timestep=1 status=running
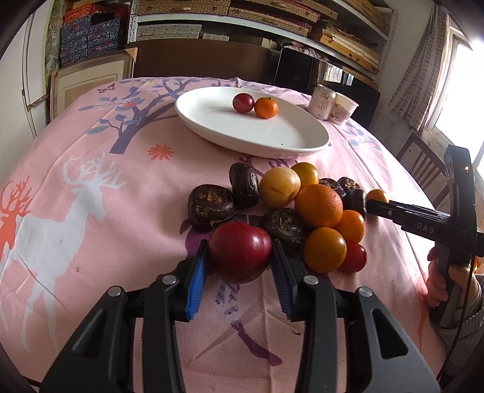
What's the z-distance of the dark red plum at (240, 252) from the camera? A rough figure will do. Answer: 4in
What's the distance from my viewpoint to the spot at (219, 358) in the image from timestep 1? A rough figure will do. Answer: 3in
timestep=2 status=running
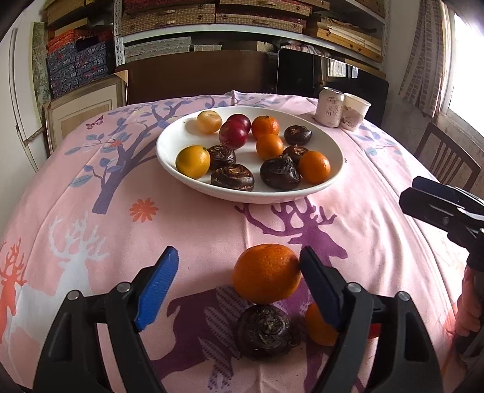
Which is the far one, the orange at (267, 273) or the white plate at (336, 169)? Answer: The white plate
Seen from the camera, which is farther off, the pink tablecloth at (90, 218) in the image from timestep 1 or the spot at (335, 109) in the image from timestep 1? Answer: The spot at (335, 109) in the image from timestep 1
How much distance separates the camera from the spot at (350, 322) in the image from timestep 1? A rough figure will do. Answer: 2in
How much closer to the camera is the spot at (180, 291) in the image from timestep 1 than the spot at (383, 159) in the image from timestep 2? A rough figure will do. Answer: 9in
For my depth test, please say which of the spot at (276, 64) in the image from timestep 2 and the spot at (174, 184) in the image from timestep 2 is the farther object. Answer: The spot at (276, 64) in the image from timestep 2
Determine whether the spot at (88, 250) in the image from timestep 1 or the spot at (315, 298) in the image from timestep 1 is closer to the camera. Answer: The spot at (315, 298) in the image from timestep 1
